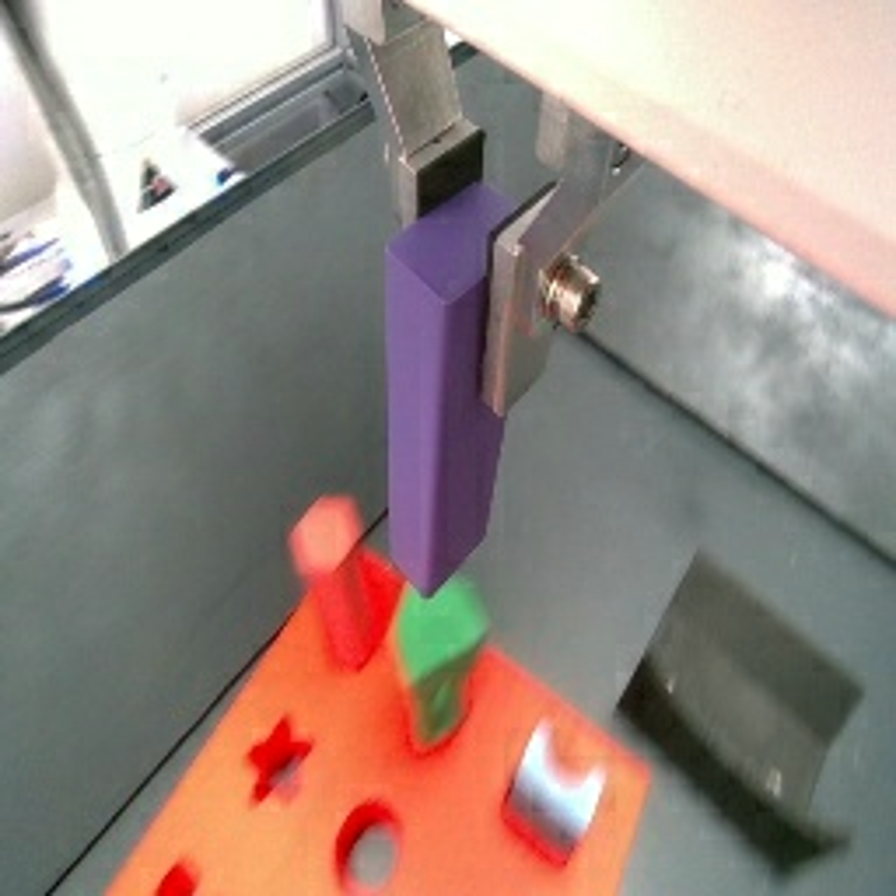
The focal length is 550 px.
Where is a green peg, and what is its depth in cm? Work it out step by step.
Pixel: (439, 666)
Edge pixels: (400, 671), (481, 650)
Size in the image = sqrt((481 - 400)**2 + (671 - 650)**2) = 84 px
Physical size ~ 4.0 cm
Distance from the camera = focal length * physical size / size in the image = 550 * 4.0 / 84 = 26.2 cm
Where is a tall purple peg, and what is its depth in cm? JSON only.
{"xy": [439, 407], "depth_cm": 14.3}
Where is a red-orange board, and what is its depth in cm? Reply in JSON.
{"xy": [229, 813], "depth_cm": 31.3}
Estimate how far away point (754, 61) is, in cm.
5.9
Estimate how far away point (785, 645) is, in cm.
38.0
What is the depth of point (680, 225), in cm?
51.5
